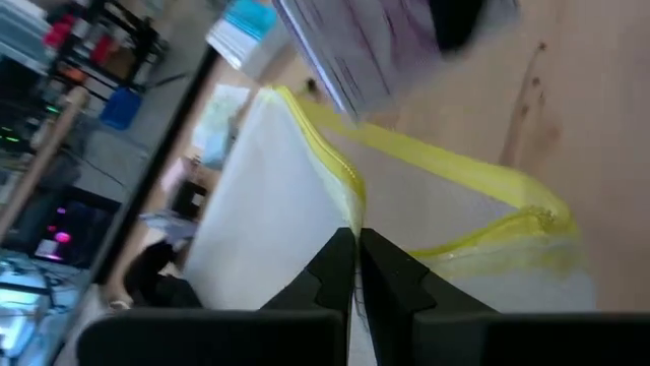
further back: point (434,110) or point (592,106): Point (434,110).
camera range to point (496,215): 18.6 centimetres.
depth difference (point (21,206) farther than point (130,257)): 157.8 centimetres.
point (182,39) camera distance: 401.3 centimetres.
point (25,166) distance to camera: 217.3 centimetres.
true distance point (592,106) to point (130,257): 52.9 centimetres.
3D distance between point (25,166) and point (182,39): 249.6 centimetres.
